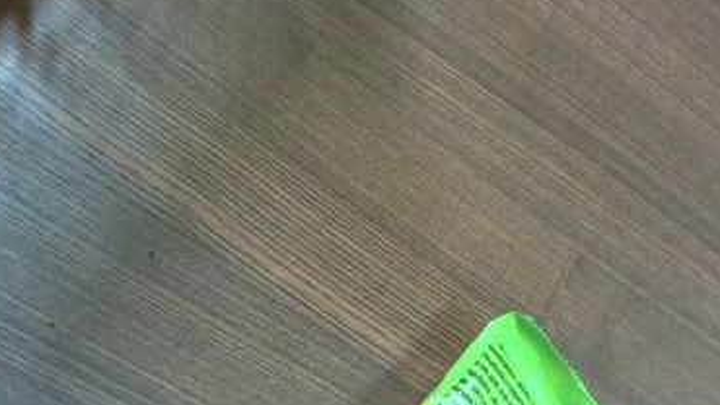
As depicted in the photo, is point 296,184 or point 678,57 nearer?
point 296,184

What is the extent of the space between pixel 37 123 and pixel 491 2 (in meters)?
0.221

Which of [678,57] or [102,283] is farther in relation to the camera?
[678,57]

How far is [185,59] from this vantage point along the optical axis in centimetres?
27.2

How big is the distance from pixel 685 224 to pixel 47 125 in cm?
31.4

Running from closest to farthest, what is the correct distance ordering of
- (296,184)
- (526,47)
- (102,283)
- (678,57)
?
(102,283), (296,184), (526,47), (678,57)

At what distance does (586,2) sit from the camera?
0.349 metres

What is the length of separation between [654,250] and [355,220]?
16.4cm

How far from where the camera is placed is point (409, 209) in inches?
11.41

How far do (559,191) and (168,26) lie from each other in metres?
0.199

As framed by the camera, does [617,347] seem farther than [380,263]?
Yes

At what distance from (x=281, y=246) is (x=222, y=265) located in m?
0.026

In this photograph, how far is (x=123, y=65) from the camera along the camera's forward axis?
0.263 meters

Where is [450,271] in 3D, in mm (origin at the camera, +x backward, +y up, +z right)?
(-290, -32, 41)

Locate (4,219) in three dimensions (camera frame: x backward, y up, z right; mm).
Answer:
(-236, -6, -135)

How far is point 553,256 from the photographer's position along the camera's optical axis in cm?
30.9

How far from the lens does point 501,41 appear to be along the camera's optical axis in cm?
32.6

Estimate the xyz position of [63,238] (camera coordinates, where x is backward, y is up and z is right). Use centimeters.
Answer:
(-24.1, -1.4, -11.5)

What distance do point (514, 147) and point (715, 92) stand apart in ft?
0.462

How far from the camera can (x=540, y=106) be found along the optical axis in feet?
1.066

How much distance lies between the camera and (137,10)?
27.0cm

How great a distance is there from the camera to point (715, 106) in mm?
363

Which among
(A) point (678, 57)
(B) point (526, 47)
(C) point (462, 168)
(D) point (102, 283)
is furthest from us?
(A) point (678, 57)
